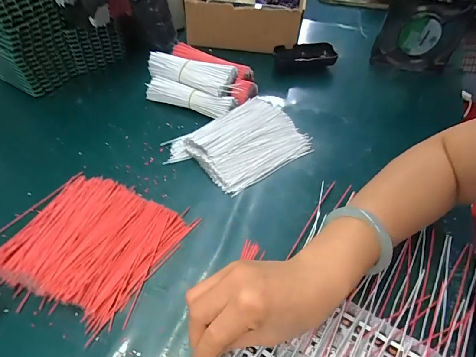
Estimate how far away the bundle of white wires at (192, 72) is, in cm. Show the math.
Opposite edges: (148, 65), (234, 82)
Actual span ≈ 14.4 cm
Apparent span = √((234 − 148)² + (82 − 65)²) = 88 px
Focal length ≈ 330 px
Depth = focal length × actual span ÷ apparent span = 330 × 14.4 ÷ 88 = 54.0 cm
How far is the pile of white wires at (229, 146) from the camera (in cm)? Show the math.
Opposite edges: (165, 164), (277, 105)
Actual span ≈ 18.1 cm
Apparent span = √((277 − 165)² + (164 − 105)²) = 127 px
Depth = focal length × actual span ÷ apparent span = 330 × 18.1 ÷ 127 = 47.0 cm
